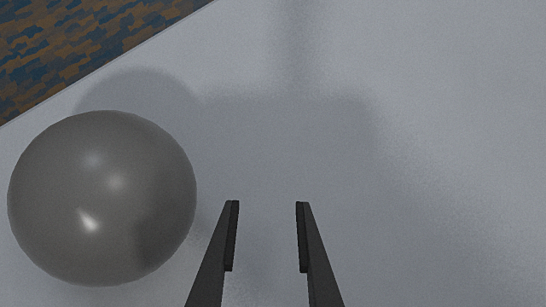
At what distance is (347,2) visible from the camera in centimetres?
20.6

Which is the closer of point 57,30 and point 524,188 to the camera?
point 524,188

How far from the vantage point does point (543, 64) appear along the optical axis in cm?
21.2

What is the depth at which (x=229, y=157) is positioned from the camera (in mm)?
199

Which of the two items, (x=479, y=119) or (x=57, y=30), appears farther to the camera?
(x=57, y=30)

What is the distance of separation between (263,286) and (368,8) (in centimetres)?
14.4

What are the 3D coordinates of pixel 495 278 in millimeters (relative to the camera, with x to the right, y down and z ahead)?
(109, 61, 205)

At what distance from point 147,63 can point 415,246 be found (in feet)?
0.510

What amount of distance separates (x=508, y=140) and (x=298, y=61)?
0.112 m

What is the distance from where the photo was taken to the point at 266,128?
201 millimetres

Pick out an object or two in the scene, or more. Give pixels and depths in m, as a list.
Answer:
- ball (101, 199): 0.130 m

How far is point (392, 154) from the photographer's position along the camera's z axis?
20.4 cm

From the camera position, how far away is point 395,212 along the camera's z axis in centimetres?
20.3

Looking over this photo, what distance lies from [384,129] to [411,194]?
0.114 ft

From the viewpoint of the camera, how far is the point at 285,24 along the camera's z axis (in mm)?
204

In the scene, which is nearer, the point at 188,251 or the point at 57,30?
the point at 188,251

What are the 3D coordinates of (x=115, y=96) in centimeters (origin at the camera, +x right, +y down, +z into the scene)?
(-7.4, -2.7, 19.6)

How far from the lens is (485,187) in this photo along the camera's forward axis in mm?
207
